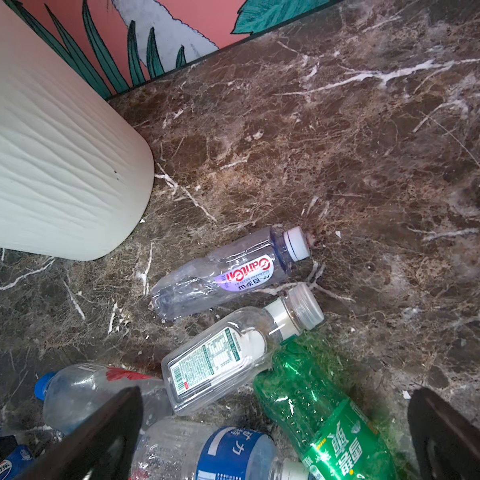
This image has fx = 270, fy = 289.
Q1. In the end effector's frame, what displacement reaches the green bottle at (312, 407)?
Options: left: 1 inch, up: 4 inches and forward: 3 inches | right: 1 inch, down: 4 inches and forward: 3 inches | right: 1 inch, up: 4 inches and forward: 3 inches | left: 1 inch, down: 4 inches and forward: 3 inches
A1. right: 1 inch, down: 4 inches and forward: 3 inches

